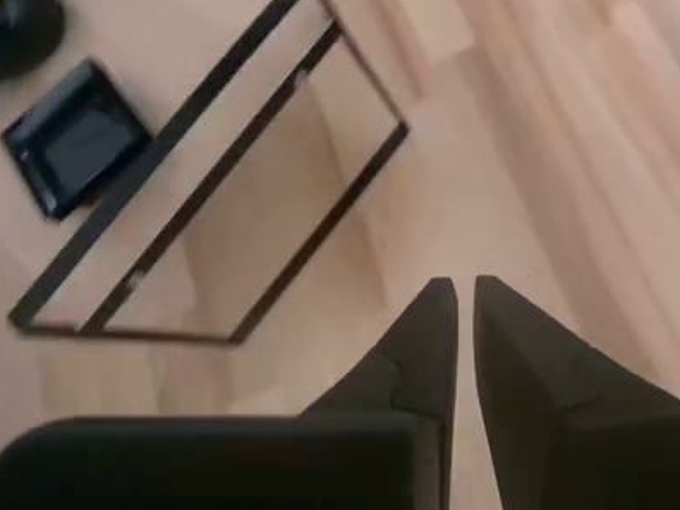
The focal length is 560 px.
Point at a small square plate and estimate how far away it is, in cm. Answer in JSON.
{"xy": [79, 134], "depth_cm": 27.8}
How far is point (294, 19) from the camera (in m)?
0.291
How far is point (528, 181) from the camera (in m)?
0.390
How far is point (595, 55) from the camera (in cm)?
40.7
